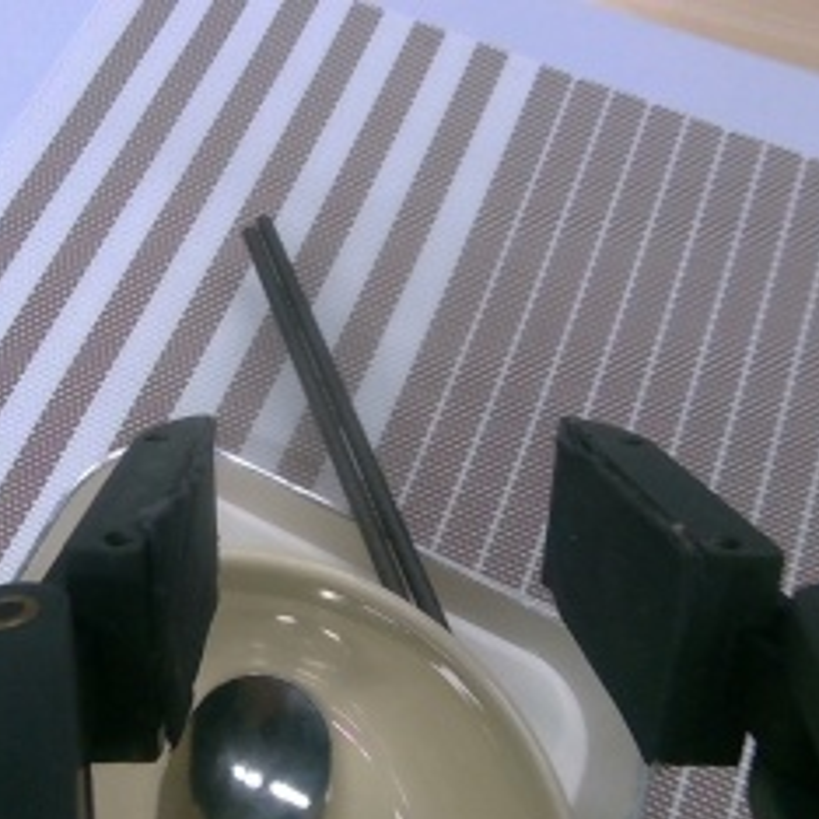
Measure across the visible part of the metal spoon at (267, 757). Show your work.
True size ≈ 2.9 cm
Edge pixels: (194, 757), (330, 757)
Apparent size = 330 - 194 = 136 px
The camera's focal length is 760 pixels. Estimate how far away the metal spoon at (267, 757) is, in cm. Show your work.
Distance from the camera = focal length × true size / apparent size = 760 × 2.9 / 136 = 16.2 cm
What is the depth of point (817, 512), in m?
0.206
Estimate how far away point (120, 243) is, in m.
0.233
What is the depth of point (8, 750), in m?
0.052
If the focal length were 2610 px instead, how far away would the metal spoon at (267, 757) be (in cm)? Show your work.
Distance from the camera = focal length × true size / apparent size = 2610 × 2.9 / 136 = 55.7 cm
